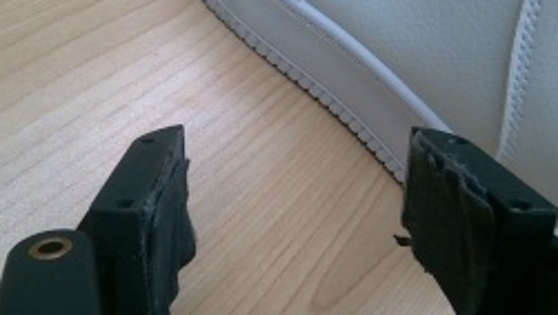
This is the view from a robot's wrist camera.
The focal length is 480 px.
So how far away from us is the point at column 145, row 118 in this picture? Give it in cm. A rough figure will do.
16 centimetres.
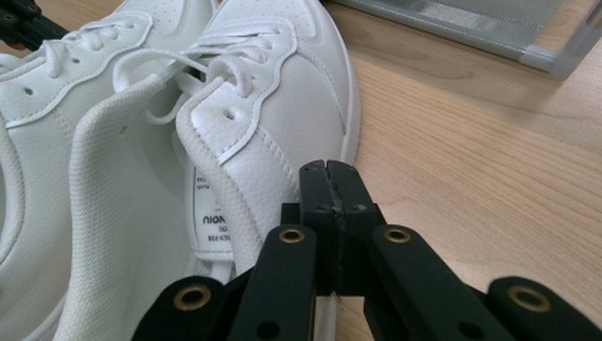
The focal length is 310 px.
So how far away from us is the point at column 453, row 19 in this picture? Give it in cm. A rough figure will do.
22 centimetres.
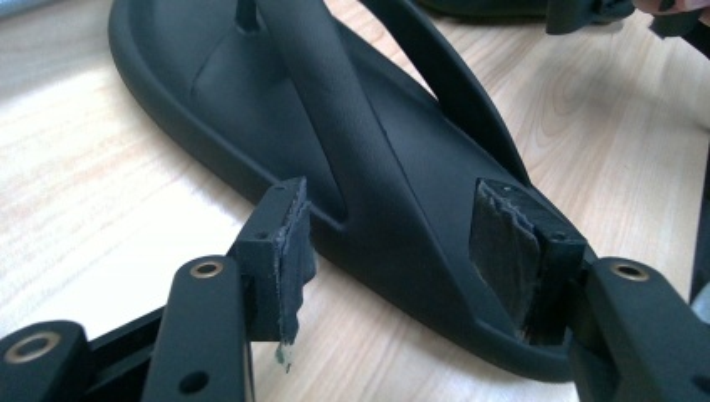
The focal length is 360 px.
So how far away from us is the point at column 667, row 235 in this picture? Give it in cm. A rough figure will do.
24 centimetres.
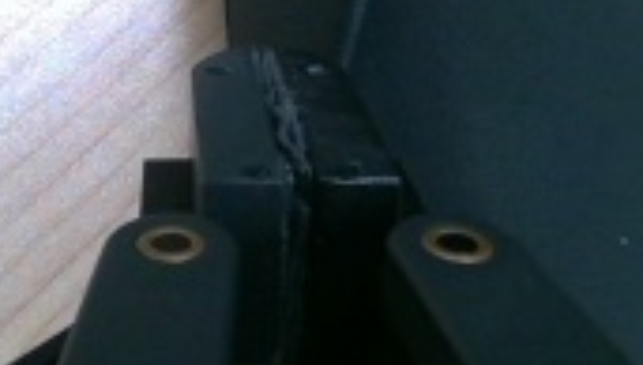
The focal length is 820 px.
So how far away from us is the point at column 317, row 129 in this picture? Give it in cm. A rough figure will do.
9 centimetres.
